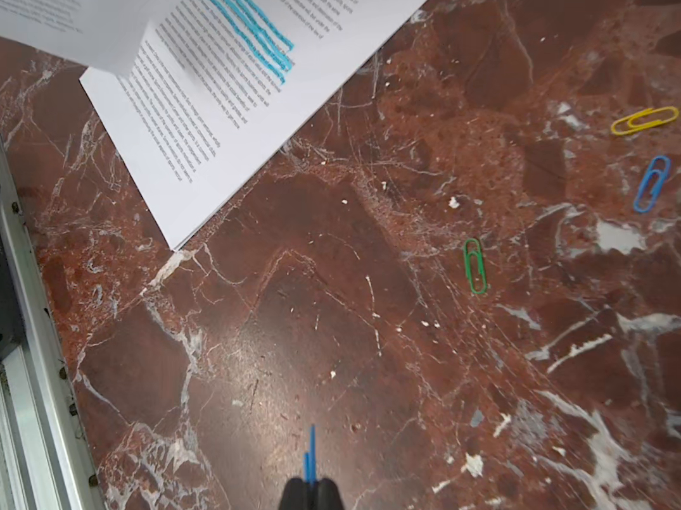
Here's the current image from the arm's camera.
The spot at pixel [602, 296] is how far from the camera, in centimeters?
Somewhere near 21.6 cm.
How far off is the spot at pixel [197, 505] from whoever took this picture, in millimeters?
It's about 255 mm away.
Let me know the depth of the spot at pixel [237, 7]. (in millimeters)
It's 336 mm away.
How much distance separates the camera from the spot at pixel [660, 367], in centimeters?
Maybe 20.3 cm.
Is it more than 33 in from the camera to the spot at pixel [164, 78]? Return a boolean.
False
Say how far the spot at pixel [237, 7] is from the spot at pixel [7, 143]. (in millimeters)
They're about 267 mm apart.
